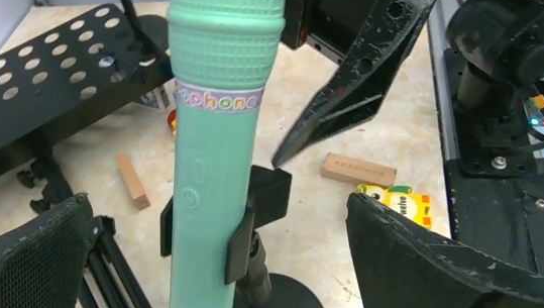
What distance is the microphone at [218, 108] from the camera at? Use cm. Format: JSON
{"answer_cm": 16.4}
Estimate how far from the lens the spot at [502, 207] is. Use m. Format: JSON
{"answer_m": 0.453}
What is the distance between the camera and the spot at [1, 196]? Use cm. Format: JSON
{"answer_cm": 51.7}
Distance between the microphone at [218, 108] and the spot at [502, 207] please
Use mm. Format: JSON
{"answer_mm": 384}
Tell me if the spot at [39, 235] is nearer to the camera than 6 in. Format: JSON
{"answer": true}
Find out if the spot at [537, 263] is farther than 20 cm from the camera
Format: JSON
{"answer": true}
